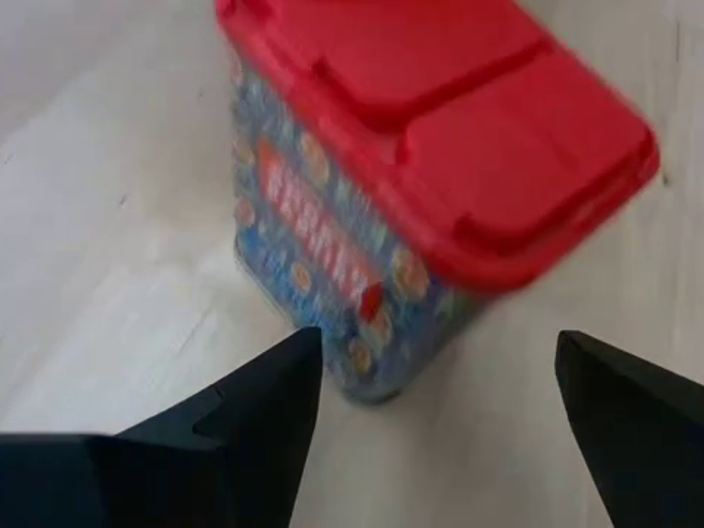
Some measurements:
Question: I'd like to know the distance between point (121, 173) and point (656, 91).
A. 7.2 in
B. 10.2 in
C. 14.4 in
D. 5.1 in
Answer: B

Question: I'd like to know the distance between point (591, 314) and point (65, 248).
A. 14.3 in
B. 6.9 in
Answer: B

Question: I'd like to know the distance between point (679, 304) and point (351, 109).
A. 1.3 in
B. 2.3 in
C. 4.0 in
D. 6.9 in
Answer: D

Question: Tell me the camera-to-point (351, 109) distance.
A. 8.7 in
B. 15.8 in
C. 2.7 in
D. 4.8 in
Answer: C

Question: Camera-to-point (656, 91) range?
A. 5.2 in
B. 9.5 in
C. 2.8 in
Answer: B

